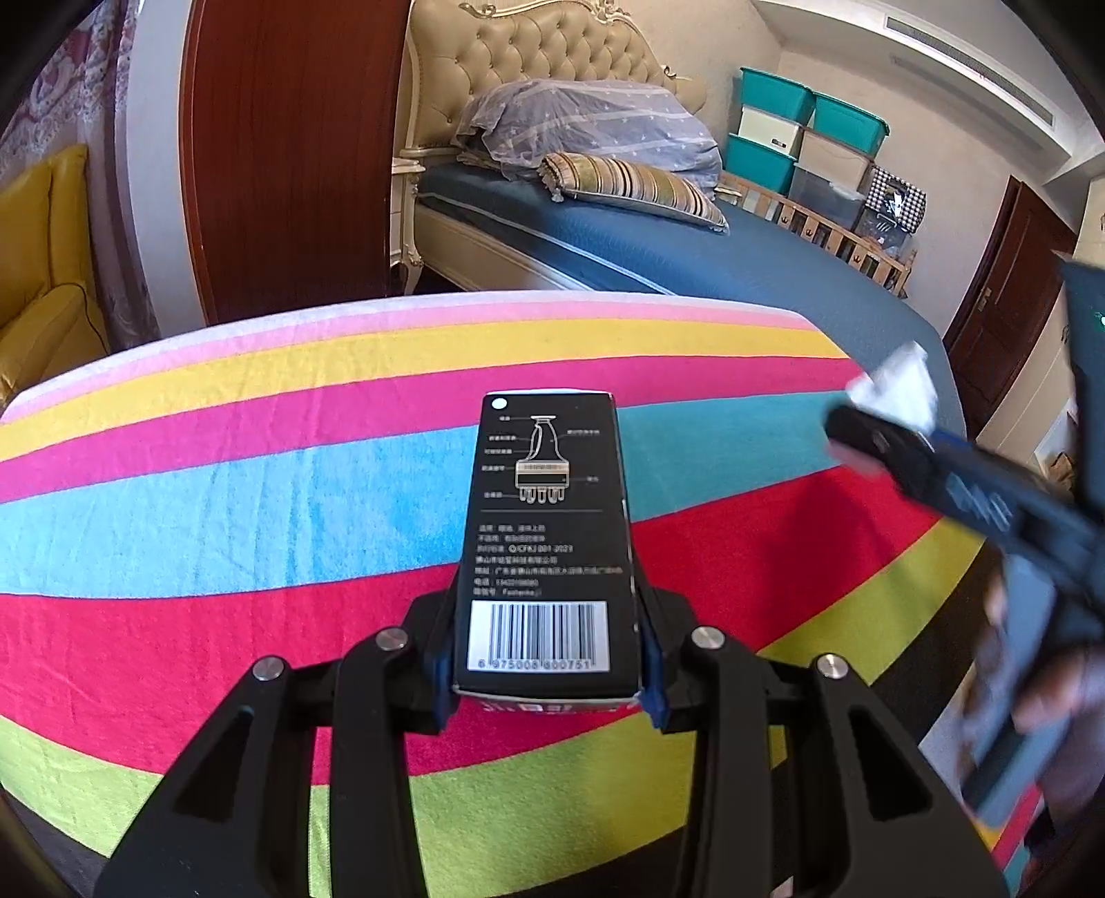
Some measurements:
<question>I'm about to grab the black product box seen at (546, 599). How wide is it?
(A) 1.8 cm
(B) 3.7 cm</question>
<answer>(B)</answer>
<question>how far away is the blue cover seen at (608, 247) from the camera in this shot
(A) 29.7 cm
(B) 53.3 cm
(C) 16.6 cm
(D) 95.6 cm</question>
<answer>(D)</answer>
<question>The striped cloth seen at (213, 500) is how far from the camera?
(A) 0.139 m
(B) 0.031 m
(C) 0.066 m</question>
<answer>(A)</answer>
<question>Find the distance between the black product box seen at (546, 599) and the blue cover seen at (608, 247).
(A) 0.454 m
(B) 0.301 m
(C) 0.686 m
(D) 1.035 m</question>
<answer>(D)</answer>
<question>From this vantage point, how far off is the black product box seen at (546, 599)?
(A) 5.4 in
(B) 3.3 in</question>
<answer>(B)</answer>
